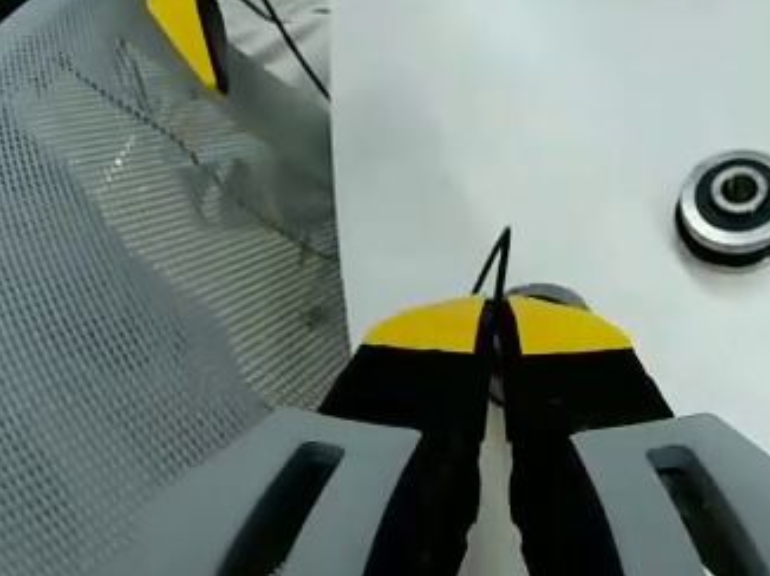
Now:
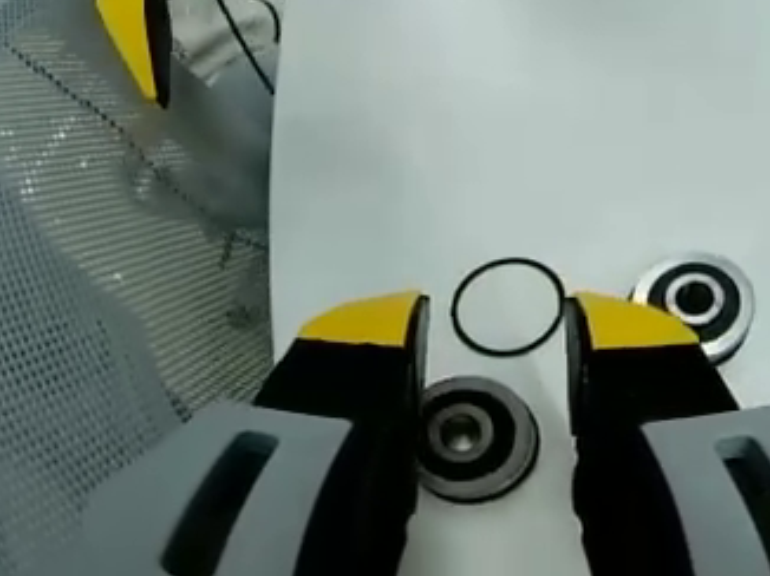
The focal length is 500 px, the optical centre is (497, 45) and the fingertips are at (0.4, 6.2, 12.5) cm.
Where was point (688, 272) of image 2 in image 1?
[731, 166]
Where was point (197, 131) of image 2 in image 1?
[260, 110]
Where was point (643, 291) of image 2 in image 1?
[689, 194]
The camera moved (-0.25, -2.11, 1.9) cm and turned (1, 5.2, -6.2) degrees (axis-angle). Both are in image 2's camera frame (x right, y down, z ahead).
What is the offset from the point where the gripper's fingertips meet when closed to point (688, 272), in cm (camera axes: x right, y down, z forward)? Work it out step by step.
In image 1: (731, 166)
Lens distortion: too large to triangulate
Depth by eye: about 14.6 cm
Right of the camera: about 6.4 cm
Down from the camera: about 7.6 cm
From the fingertips = (right, down, depth) - fingertips = (6.4, 7.6, 14.6) - (0.4, 6.2, 12.5) = (6.0, 1.4, 2.1) cm
Between the fingers? no
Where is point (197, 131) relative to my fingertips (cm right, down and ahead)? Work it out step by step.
In image 1: (260, 110)
Lens distortion: too large to triangulate
Depth by eye: about 25.0 cm
Right of the camera: about -17.4 cm
Down from the camera: about 5.0 cm
From the fingertips = (right, down, depth) - fingertips = (-17.4, 5.0, 25.0) - (0.4, 6.2, 12.5) = (-17.8, -1.2, 12.5) cm
Between the fingers? no
